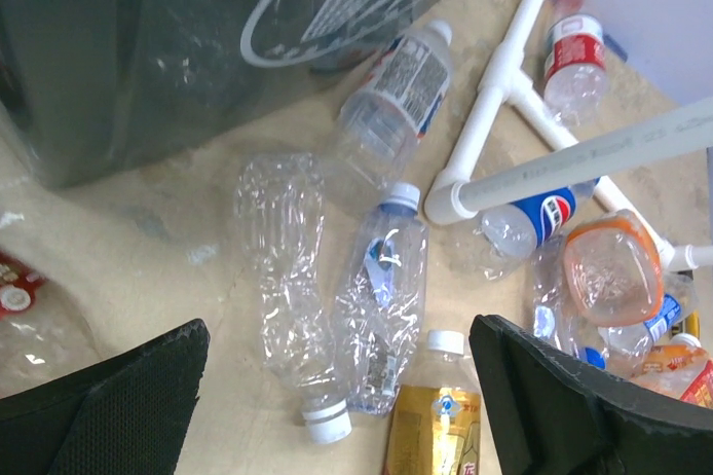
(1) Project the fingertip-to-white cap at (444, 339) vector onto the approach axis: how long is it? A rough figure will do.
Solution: 100 mm.
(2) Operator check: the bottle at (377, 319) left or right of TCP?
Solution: Right.
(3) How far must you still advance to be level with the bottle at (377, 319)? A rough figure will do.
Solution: 106 mm.
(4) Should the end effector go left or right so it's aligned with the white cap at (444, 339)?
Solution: Right.
